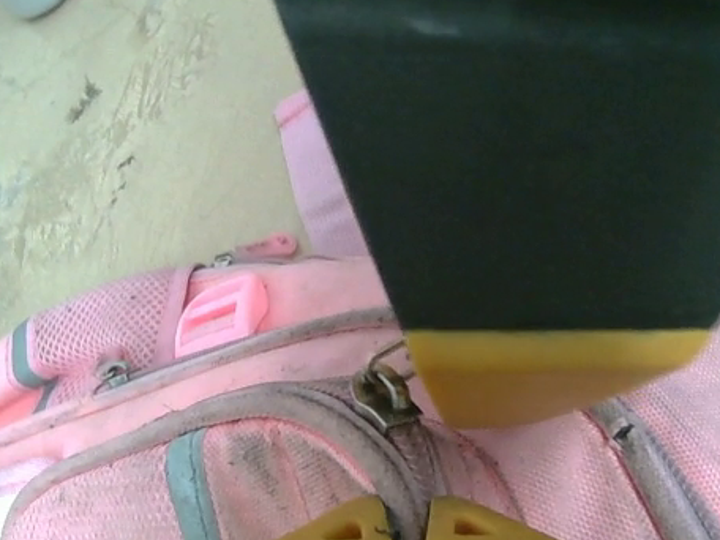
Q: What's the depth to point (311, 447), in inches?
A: 4.4 in.
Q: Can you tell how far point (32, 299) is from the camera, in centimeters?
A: 36.6 cm.
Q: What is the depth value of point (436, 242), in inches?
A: 2.4 in.
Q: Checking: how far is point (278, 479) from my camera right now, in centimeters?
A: 11.8 cm.
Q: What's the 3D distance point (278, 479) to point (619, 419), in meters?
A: 0.067 m.
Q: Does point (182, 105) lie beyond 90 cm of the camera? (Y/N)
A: N.
